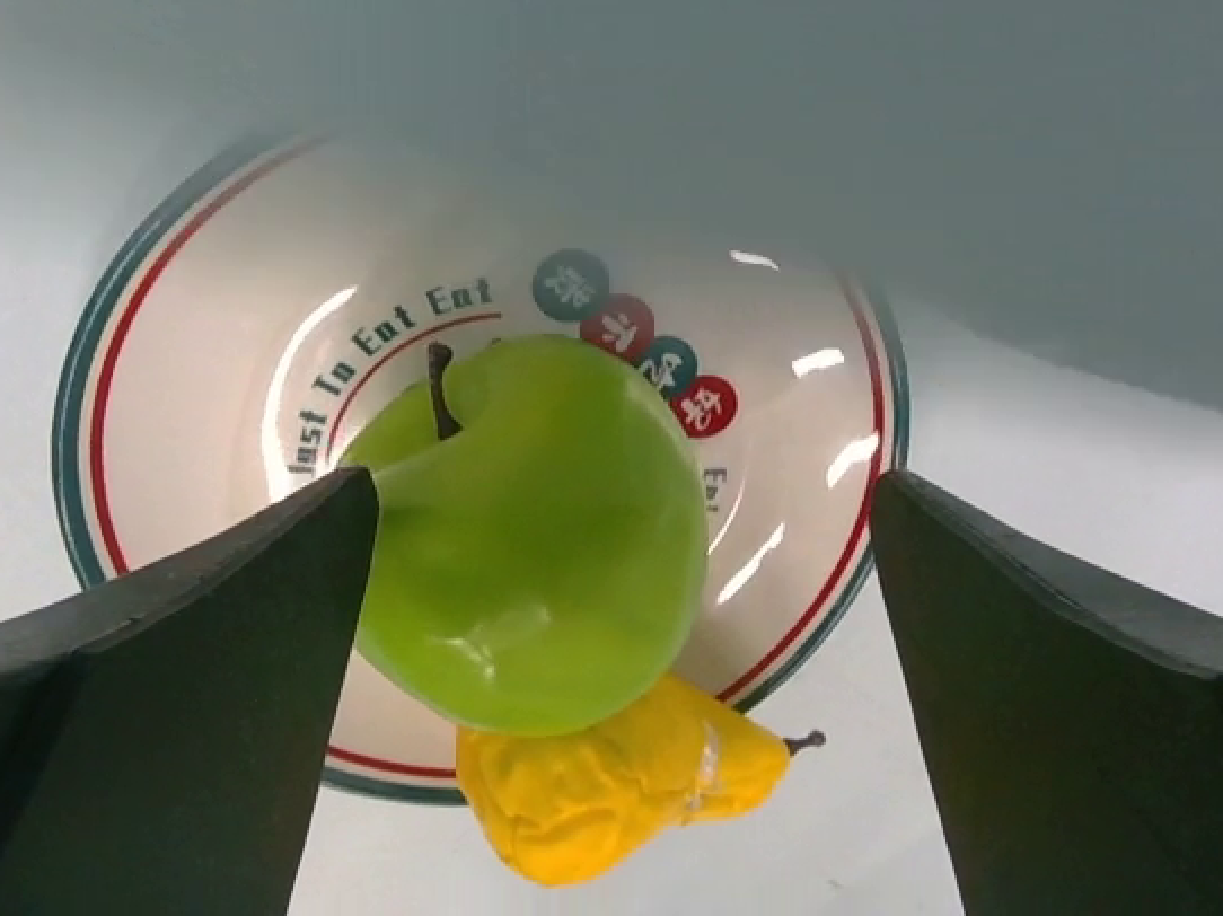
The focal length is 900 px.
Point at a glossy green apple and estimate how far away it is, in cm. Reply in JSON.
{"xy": [540, 556], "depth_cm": 14.5}
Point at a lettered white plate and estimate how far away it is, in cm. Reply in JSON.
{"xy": [269, 307], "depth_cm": 19.8}
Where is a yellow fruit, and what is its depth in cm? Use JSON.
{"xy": [565, 804], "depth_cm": 20.1}
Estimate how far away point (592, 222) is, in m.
0.207
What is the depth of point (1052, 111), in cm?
22.2
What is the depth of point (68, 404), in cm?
18.8
